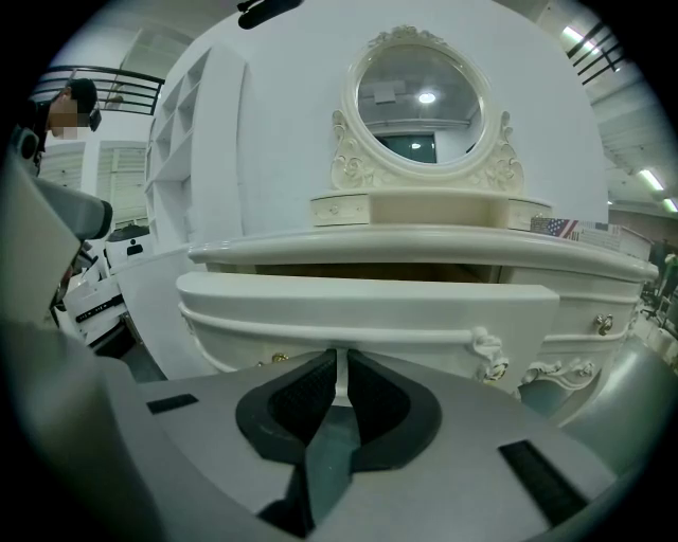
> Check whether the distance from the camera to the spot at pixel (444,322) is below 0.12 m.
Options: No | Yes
Yes
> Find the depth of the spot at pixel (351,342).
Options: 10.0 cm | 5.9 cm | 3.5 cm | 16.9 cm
10.0 cm
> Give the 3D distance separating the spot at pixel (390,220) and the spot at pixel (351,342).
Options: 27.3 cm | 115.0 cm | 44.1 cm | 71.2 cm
44.1 cm
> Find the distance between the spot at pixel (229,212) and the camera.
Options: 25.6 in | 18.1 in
25.6 in
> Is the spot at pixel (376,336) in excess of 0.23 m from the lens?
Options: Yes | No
No
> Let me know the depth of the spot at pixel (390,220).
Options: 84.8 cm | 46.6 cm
46.6 cm
